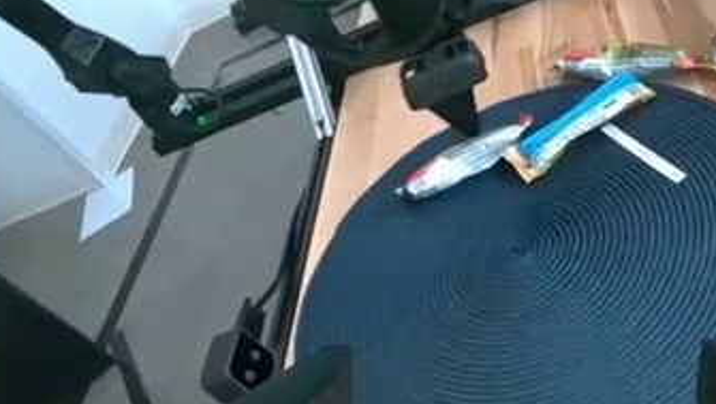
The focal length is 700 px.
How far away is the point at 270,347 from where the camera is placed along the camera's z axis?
1.812 feet

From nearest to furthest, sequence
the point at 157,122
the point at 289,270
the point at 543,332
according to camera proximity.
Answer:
the point at 543,332
the point at 289,270
the point at 157,122

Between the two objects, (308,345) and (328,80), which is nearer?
(308,345)

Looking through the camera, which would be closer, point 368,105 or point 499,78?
point 499,78

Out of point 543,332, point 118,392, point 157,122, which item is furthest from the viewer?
point 118,392

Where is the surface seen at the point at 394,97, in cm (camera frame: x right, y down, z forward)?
(4.1, -11.0, 74.3)

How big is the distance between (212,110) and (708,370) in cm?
87.0

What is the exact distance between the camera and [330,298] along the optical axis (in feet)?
1.860

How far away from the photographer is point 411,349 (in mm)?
482

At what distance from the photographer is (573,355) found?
40.5cm

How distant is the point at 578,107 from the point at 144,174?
274.4cm

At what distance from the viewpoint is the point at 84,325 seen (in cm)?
245.3

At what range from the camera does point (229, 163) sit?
2729 mm

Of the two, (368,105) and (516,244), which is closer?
(516,244)

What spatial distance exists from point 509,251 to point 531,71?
224 millimetres

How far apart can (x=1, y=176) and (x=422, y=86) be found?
3123 millimetres

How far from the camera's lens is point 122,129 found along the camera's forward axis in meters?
3.381

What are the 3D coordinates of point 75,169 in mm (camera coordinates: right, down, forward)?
(-1168, -127, 3130)

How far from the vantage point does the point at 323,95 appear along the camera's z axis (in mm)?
771

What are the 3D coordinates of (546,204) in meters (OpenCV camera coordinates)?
(0.142, 0.001, 0.509)

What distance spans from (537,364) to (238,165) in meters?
2.337

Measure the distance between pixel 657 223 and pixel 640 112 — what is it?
0.122 metres

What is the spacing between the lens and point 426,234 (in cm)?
56.0
